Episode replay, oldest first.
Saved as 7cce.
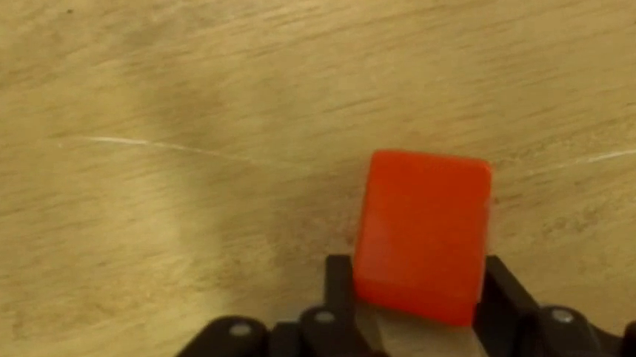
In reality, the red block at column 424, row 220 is 0.033 metres wide.
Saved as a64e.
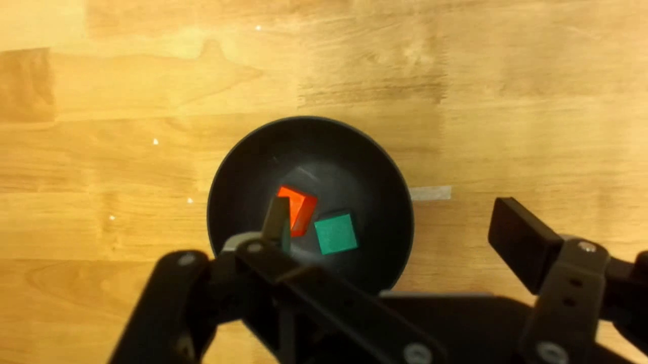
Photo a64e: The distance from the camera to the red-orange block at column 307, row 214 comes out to 0.349 metres.
